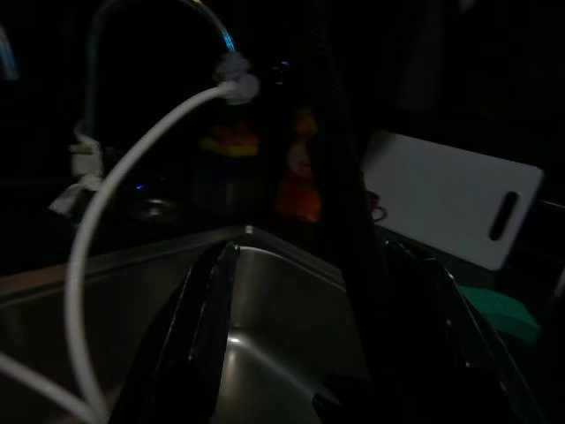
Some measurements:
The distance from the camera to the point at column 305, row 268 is 569 mm.
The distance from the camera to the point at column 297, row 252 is 589 mm.
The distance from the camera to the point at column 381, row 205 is 757 mm.
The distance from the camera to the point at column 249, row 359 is 601 mm.
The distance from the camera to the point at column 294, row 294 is 575 mm.
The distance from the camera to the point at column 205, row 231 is 574 mm.
